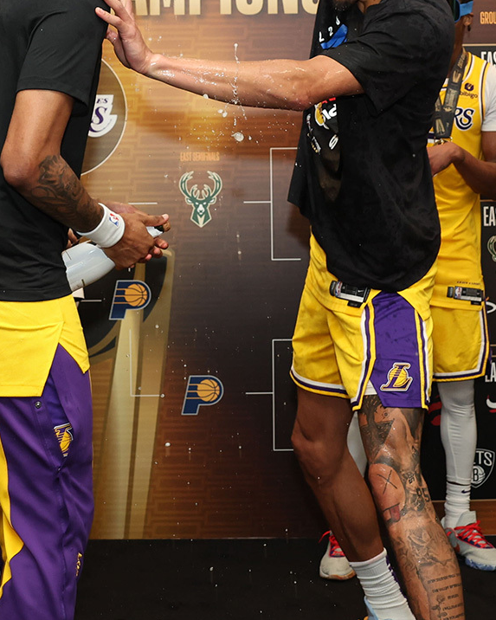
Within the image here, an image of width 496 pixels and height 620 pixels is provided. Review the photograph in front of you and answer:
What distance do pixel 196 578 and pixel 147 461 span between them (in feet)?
1.65

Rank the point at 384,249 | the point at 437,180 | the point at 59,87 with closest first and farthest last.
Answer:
the point at 59,87 < the point at 384,249 < the point at 437,180

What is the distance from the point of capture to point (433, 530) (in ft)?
6.76

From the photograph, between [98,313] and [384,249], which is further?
[98,313]

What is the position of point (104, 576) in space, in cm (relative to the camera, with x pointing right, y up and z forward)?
(-49, -91, 316)

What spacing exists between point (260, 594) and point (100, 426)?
87 centimetres

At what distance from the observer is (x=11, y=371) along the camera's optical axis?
1.74 m

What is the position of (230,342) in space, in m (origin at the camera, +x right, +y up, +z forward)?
(-0.07, -0.12, 3.43)

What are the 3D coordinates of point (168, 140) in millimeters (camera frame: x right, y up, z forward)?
(-295, 628, 3356)

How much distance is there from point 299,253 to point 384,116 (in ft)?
4.22

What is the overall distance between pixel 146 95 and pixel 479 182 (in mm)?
1241

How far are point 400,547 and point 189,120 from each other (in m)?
1.87

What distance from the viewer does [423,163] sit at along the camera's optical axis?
7.60ft

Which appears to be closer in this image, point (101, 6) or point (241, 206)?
point (101, 6)

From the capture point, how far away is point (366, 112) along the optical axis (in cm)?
217

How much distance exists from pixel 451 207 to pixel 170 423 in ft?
4.23

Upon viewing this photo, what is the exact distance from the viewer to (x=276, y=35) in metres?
3.32

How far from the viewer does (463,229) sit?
316 centimetres

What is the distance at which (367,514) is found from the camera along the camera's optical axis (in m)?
2.52

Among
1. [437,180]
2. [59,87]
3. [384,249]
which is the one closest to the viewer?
[59,87]

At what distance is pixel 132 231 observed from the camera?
78.1 inches

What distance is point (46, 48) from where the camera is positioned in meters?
1.66

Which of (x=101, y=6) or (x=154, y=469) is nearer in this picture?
(x=101, y=6)
